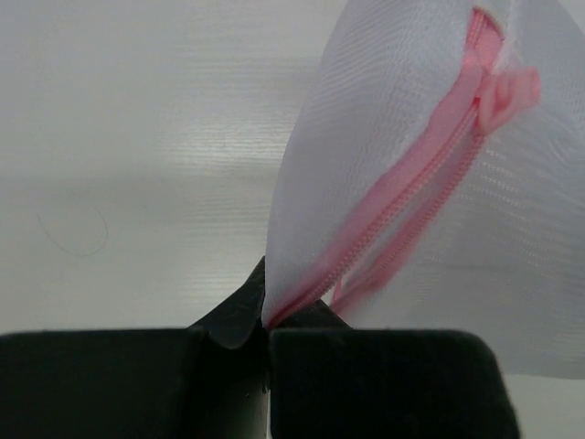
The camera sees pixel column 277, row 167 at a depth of 10.2 inches.
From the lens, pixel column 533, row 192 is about 9.1 inches away.
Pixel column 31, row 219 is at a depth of 11.0 inches.
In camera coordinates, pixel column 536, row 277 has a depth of 9.6 inches.
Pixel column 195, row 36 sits 9.8 inches from the camera.
